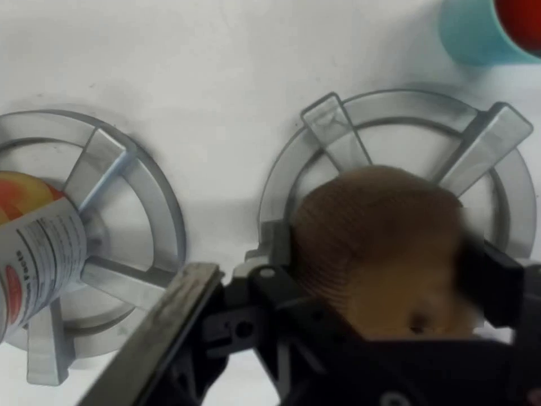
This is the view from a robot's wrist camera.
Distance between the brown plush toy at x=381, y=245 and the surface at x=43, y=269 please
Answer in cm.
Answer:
13.2
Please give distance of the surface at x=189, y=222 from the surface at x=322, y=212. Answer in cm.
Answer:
9.9
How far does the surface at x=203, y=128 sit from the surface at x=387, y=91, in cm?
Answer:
9.3
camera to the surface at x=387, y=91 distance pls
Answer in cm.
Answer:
18.8
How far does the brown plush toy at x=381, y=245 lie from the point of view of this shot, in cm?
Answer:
13.5
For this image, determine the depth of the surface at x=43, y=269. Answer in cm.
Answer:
17.1
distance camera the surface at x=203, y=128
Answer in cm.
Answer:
21.2
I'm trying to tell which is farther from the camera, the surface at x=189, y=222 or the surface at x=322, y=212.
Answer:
surface at x=189, y=222
